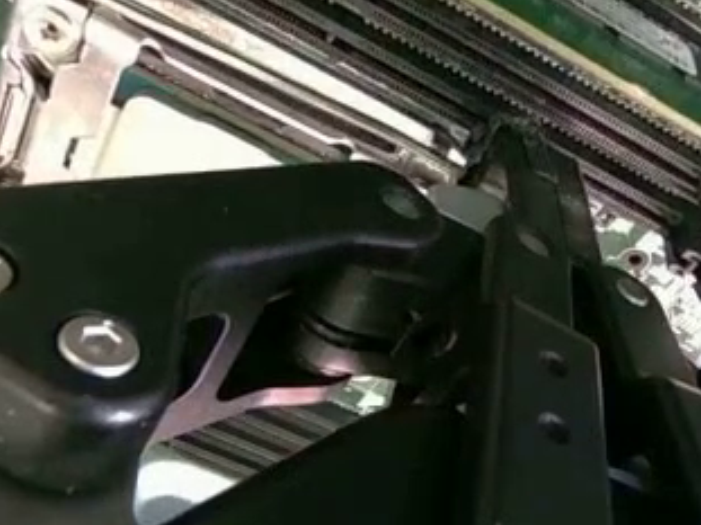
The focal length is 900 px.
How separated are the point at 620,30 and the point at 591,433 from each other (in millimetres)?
62

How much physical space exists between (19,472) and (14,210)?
0.025 metres

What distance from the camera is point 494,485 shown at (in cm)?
7.4

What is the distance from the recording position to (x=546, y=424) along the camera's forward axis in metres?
0.084

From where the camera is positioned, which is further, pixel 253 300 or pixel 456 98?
pixel 456 98

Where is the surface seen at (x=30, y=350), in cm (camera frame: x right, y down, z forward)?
(-2.5, 0.7, 7.4)

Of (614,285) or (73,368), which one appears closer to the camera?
(73,368)

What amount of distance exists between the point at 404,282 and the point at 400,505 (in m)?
0.038

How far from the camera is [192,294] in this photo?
9.0 centimetres

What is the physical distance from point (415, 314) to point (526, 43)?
2.33 inches

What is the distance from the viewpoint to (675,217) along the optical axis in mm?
159

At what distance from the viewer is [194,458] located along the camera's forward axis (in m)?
0.239

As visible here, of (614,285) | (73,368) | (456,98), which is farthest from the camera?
(456,98)

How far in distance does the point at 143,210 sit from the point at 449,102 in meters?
0.075

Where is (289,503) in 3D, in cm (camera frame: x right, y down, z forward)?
(-0.5, 2.0, 7.5)

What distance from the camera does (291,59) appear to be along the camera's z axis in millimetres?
156

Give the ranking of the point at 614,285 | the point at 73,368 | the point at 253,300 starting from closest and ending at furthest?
the point at 73,368, the point at 253,300, the point at 614,285

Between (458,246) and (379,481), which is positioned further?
(458,246)

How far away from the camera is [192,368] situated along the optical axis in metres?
0.101

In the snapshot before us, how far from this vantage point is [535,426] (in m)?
0.082

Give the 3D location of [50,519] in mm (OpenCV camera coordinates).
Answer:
(-23, 20, 74)

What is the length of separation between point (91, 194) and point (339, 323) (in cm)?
3.4

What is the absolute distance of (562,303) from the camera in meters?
0.108
